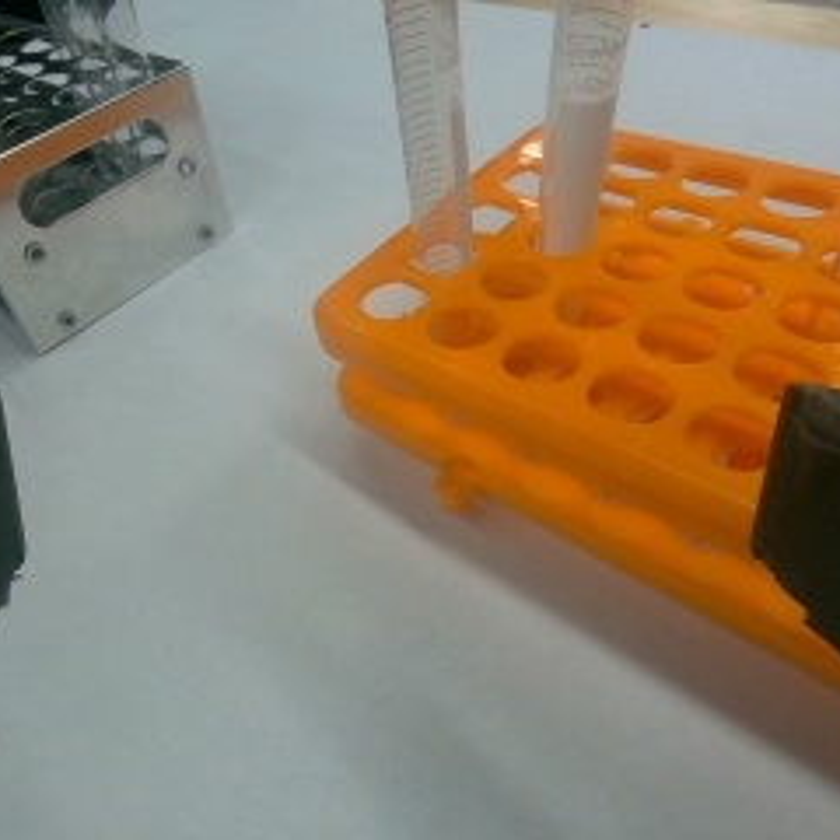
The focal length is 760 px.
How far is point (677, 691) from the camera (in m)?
0.168
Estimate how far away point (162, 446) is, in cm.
25.0
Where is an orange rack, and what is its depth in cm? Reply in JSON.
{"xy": [582, 376], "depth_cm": 17.1}
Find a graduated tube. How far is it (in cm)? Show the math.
Position in the image: (586, 113)
Edge pixels: (546, 120), (612, 131)
Size in the image = √((612 - 546)² + (131 - 120)²) = 67 px
Actual size ≈ 1.6 cm
Depth = focal length × actual size / size in the image = 760 × 1.6 / 67 = 18.1 cm
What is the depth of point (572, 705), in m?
0.170
